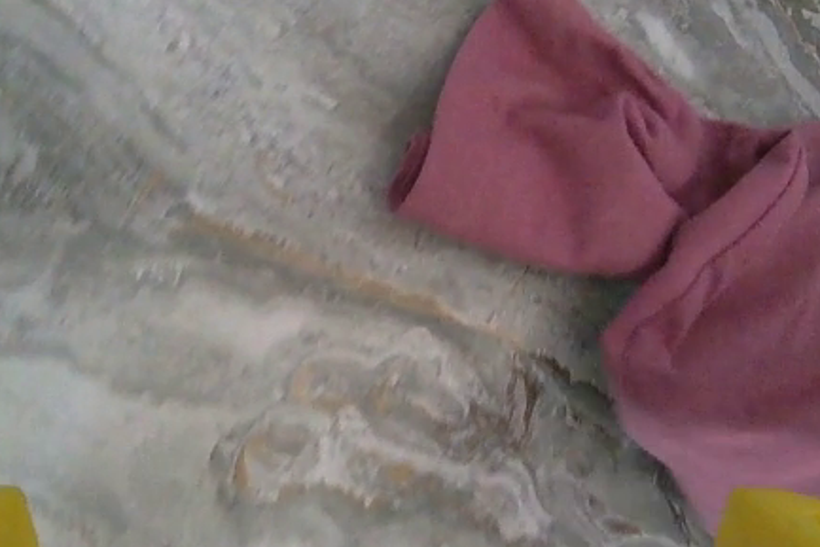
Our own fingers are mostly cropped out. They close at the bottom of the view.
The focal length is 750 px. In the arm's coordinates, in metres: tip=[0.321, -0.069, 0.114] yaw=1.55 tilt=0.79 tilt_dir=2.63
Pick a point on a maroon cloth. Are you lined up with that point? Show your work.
Maroon cloth: pixel (781, 352)
Spot straight below the gripper: (197, 480)
Error right in the image ≈ 0.185 m
Error up in the image ≈ 0.037 m
Image right, in the arm's axes = (cos(yaw), sin(yaw)) = (cos(1.55), sin(1.55)) = (0.021, 1.000)
Image up, in the arm's axes = (-sin(yaw), cos(yaw)) = (-1.000, 0.021)
Move = error right * image right + error up * image up = 0.185 * (0.021, 1.000) + 0.037 * (-1.000, 0.021) = (-0.033, 0.186) m
Target = tip + move = (0.321, -0.069) + (-0.033, 0.186) = (0.288, 0.117) m
Length of the move = sqrt((-0.033)^2 + 0.186^2) = 0.189 m
Lined up (within 0.02 m)? 0.189 >= 0.02, so no
